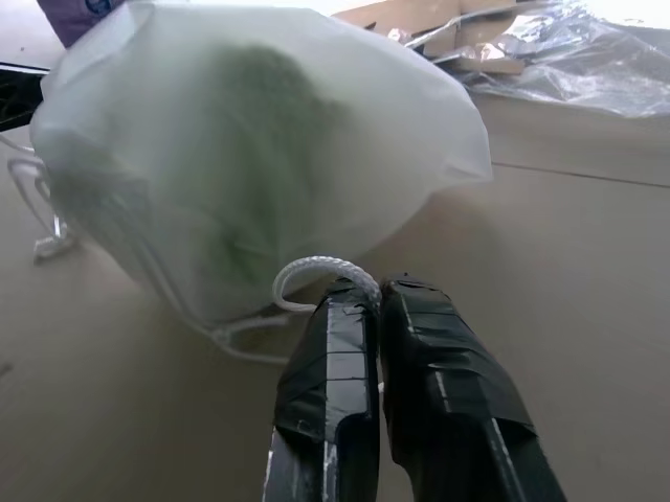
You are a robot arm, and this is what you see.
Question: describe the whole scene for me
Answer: A frosted, see-through bag with a blurry green item inside sits on a plain light brownish surface, with white cord trailing from it. Two black taped gripper fingers reach in from the bottom with a loop of cord at their tips. Crumpled clear plastic and what looks like cardboard are in the background at the top right.

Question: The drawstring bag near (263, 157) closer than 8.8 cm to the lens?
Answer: No

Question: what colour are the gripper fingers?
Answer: The gripper fingers are black.

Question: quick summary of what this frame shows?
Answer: A black gripper is holding a loop of white cord next to a translucent bag with something green inside.

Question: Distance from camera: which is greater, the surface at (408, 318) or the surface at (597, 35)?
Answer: surface at (597, 35)

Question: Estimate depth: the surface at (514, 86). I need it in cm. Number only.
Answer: 27.9

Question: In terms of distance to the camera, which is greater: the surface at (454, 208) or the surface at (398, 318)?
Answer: surface at (454, 208)

